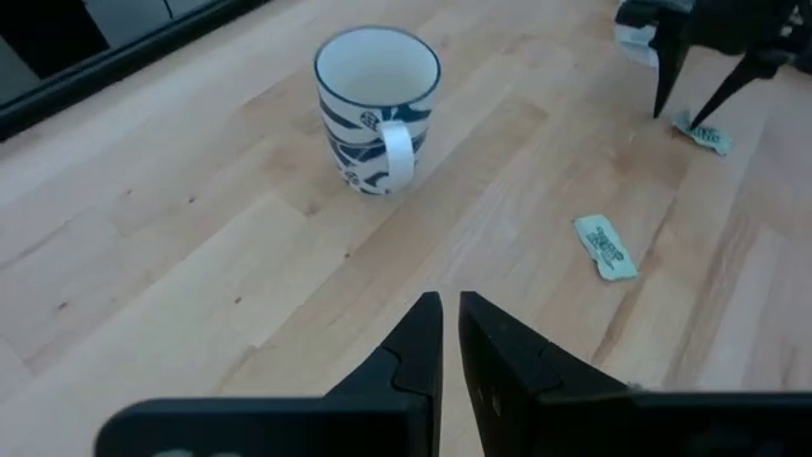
Query: Compute the real length of the pale green sachet at [599, 236].
Result: 60 millimetres
